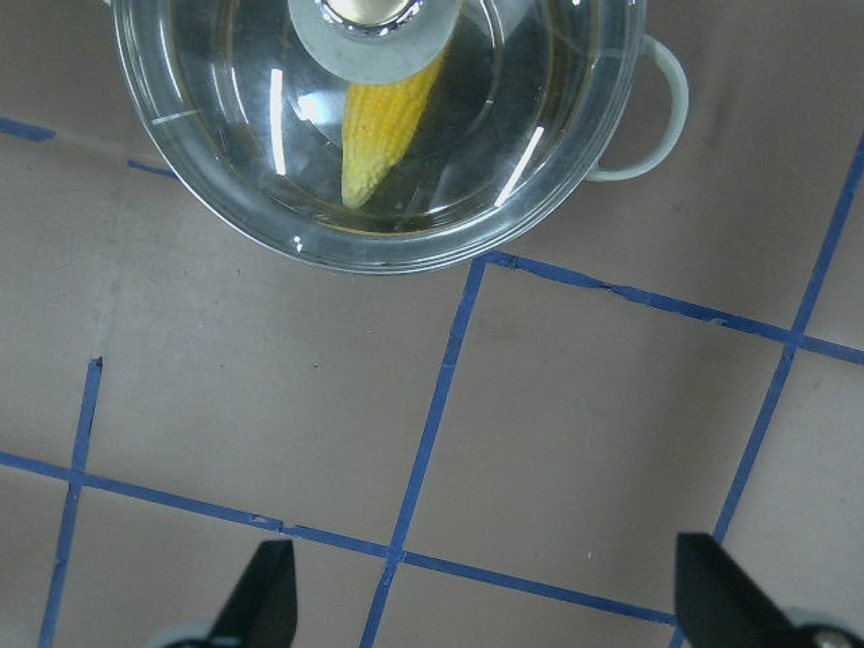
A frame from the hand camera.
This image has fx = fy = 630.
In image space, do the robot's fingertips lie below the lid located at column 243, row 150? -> yes
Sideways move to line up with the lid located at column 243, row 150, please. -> left by 115 millimeters
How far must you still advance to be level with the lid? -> around 191 millimeters
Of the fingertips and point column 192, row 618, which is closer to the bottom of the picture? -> point column 192, row 618
